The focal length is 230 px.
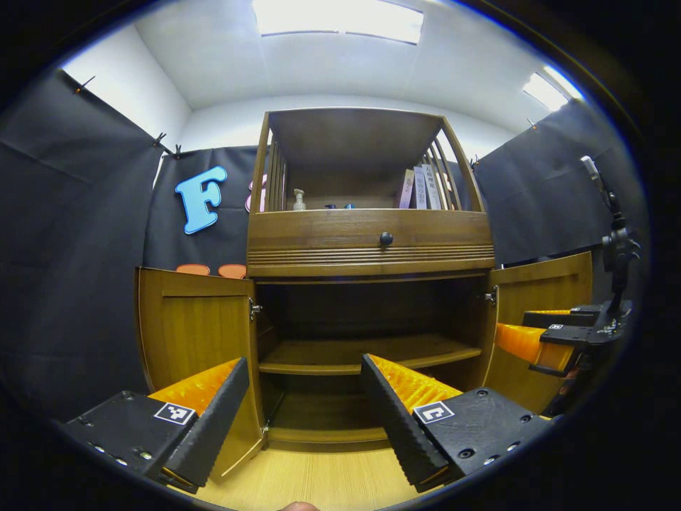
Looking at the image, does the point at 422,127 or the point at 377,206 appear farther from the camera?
the point at 377,206

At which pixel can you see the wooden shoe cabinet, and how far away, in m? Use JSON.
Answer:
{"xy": [370, 245], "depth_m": 0.436}

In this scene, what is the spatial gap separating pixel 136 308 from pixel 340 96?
2.583 meters

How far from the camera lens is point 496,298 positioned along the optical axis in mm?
392

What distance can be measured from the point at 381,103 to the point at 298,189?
6.606 ft

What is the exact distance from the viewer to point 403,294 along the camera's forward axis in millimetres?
770

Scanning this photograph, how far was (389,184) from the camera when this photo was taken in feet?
2.974

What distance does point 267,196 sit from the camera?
566 mm

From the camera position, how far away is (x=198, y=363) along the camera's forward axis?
23.6cm

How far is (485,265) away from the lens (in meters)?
0.433

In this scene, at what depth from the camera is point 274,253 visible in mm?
421

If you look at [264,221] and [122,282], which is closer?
[264,221]

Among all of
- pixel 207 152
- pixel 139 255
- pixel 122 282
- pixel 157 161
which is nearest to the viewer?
pixel 122 282

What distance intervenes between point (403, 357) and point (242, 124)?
2.242 m

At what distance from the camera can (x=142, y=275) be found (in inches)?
6.53

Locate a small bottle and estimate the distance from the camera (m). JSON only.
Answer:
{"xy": [299, 200], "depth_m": 0.787}

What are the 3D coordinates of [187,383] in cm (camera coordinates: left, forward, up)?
(8.2, 8.5, -8.2)

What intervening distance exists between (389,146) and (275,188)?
459mm

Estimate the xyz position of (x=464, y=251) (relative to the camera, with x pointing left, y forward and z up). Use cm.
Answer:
(-27.4, 44.5, 1.0)
